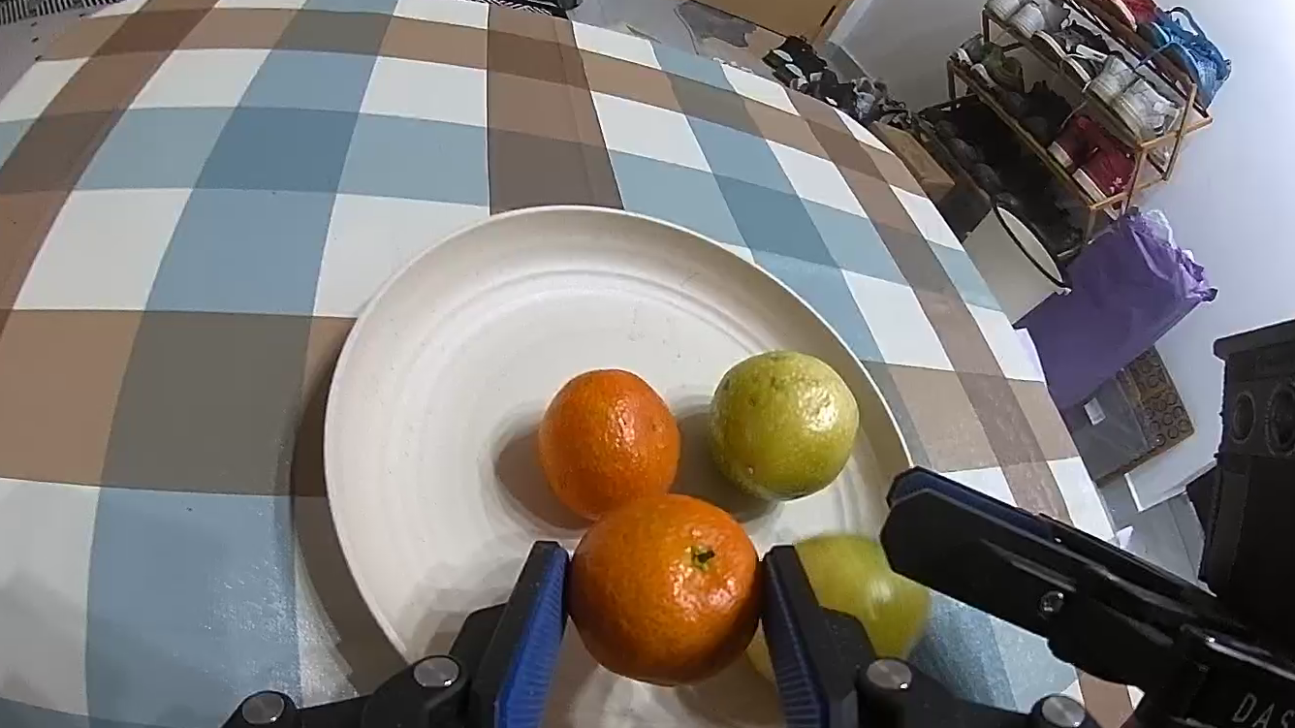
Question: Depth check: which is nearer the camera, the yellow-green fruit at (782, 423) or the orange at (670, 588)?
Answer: the orange

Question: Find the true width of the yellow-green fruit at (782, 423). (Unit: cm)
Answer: 5.6cm

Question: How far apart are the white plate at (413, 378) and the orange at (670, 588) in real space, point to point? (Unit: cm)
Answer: 13.0cm

